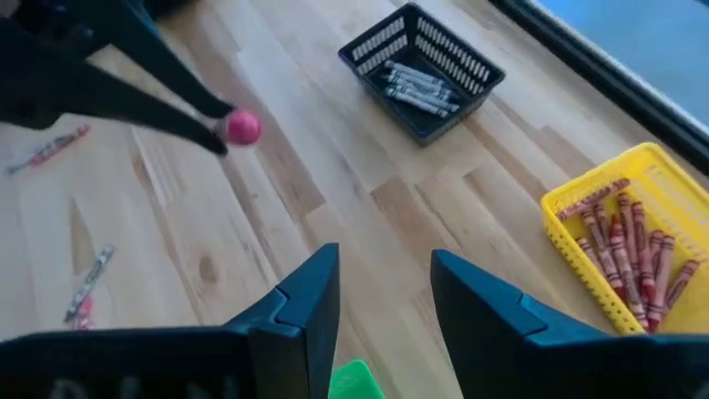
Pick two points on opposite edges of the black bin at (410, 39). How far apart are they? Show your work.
Actual size ≈ 11.1 cm
Edges: (382, 105), (454, 35)
Size in pixels = √((454 - 382)² + (105 - 35)²) = 100 px
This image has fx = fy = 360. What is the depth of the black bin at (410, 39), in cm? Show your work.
Depth = focal length · actual size / size in pixels = 360 · 11.1 / 100 = 40.0 cm
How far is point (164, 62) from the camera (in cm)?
11.2
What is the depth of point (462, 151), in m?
0.398
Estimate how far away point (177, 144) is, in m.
0.471
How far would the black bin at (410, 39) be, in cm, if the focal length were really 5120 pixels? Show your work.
Depth = focal length · actual size / size in pixels = 5120 · 11.1 / 100 = 568.3 cm
